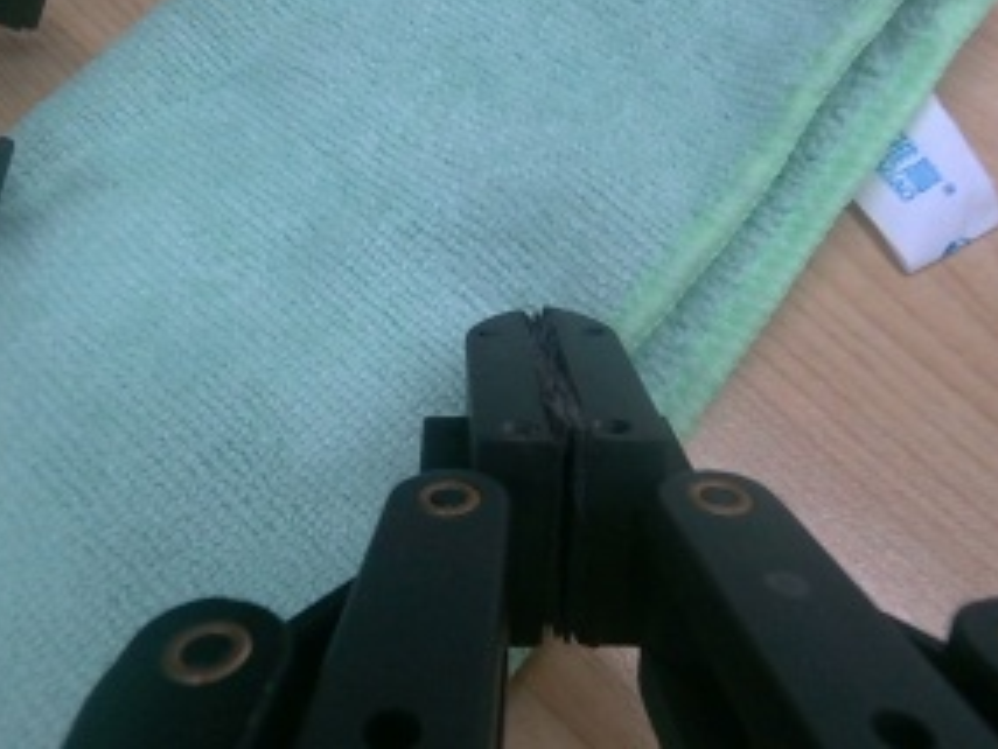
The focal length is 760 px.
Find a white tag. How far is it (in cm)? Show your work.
Pixel: (926, 197)
Edges: (893, 145), (962, 242)
Size in pixels = sqrt((962 - 893)^2 + (242 - 145)^2) = 119 px
Physical size: about 2.0 cm
Depth = focal length * physical size / size in pixels = 760 * 2.0 / 119 = 12.8 cm
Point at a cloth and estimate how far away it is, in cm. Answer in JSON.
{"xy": [456, 117], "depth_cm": 12.4}
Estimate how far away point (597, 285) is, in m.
0.102
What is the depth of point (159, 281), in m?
0.115
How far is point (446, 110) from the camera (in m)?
0.125
